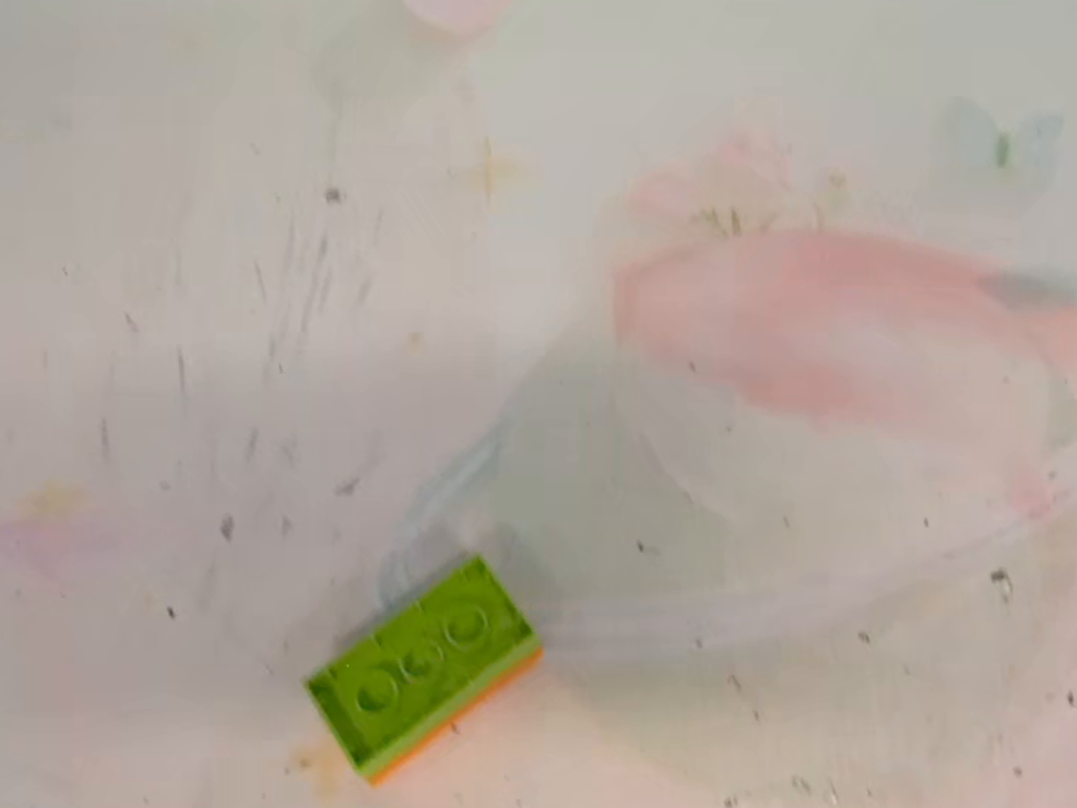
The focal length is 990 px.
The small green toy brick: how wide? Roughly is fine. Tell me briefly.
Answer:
Maybe 4 cm.
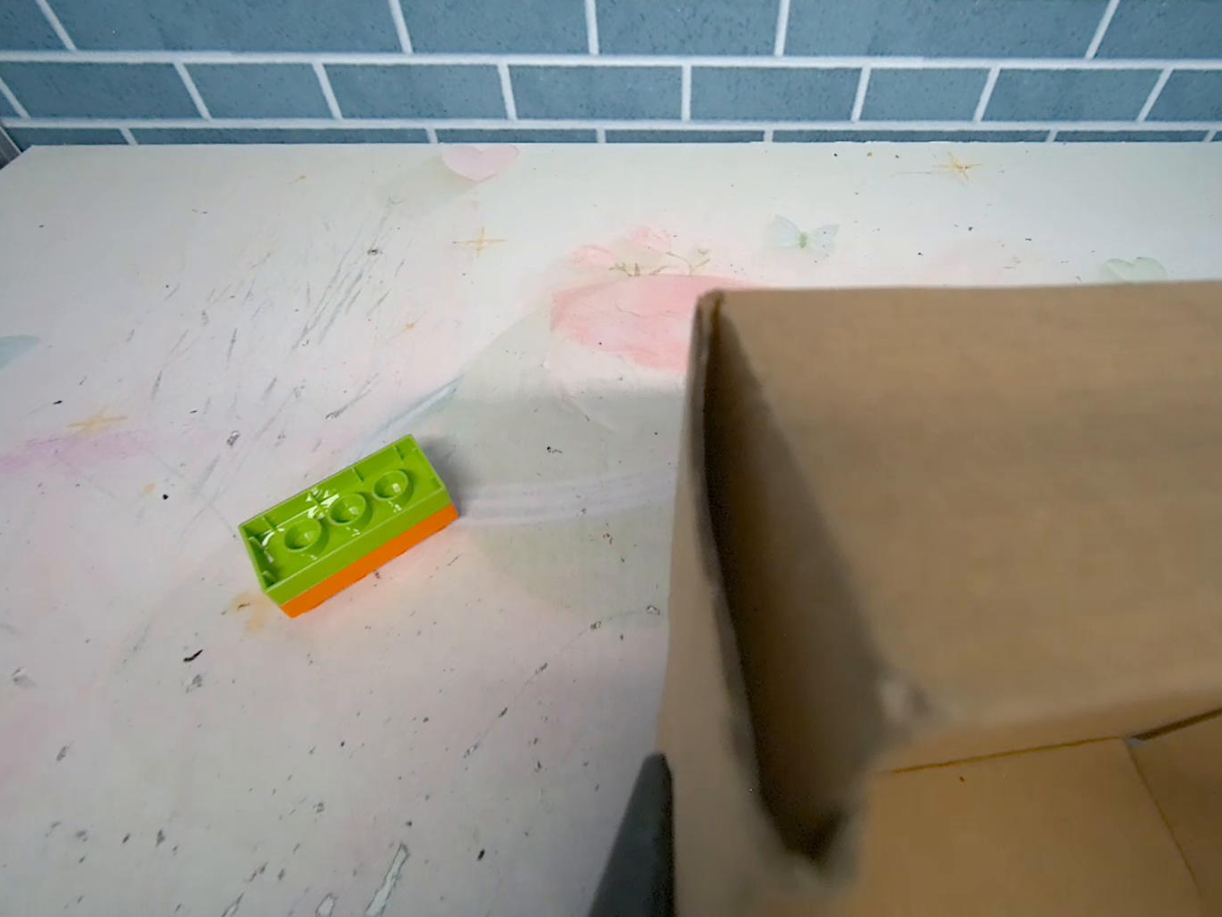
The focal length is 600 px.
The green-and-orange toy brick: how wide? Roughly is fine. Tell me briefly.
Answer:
Maybe 4 cm.
